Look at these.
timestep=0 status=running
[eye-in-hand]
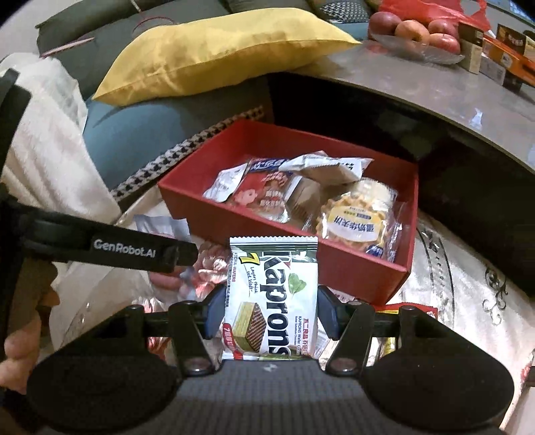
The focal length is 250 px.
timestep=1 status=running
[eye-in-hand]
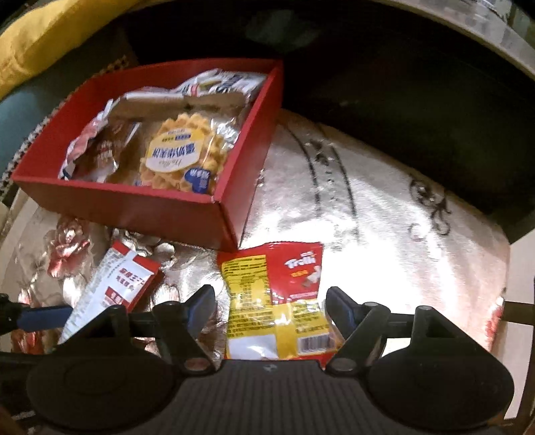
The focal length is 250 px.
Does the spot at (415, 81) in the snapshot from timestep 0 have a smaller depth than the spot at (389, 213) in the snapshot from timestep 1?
no
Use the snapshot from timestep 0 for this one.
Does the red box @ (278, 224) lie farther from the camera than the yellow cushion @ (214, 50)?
no
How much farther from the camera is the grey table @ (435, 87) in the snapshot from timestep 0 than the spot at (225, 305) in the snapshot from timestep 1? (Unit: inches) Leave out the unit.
3.2
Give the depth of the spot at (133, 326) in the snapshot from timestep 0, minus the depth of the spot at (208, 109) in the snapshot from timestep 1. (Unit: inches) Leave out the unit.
-4.5
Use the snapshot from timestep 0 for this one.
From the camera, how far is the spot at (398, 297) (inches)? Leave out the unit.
9.4
